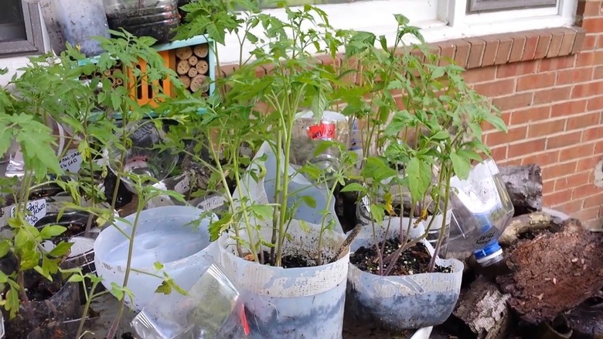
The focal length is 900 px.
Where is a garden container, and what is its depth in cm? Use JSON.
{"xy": [155, 246], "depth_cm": 116.9}
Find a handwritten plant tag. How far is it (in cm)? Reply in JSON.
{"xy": [33, 210], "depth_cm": 121.1}
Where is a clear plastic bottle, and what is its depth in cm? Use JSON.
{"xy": [479, 214], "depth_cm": 144.9}
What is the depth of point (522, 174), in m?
1.774
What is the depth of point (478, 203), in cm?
145.4
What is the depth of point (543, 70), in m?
2.089
